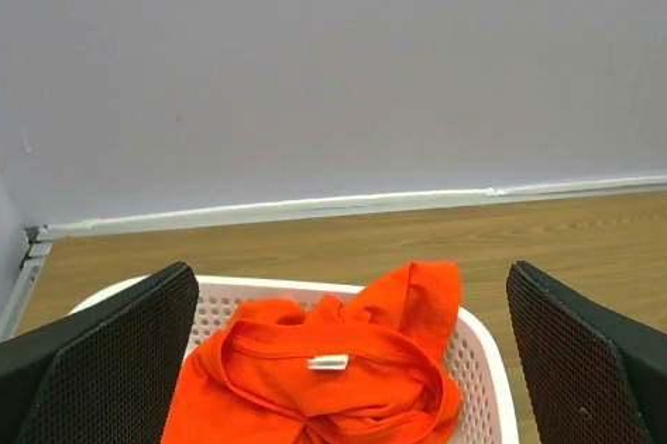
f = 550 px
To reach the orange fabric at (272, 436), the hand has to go left.
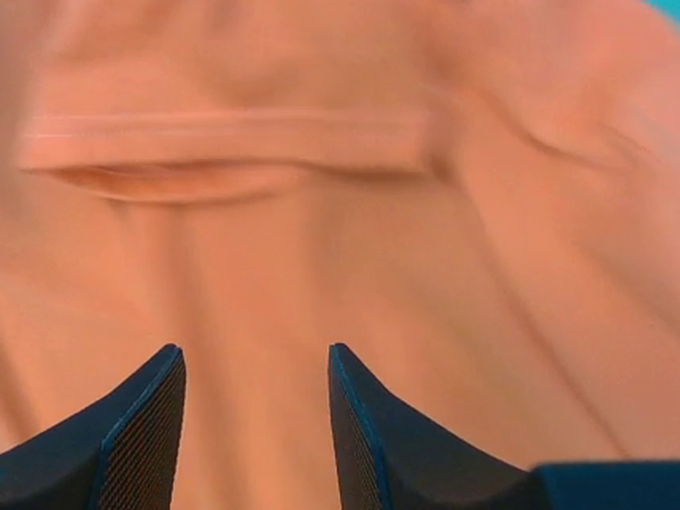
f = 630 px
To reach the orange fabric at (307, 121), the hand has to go right.
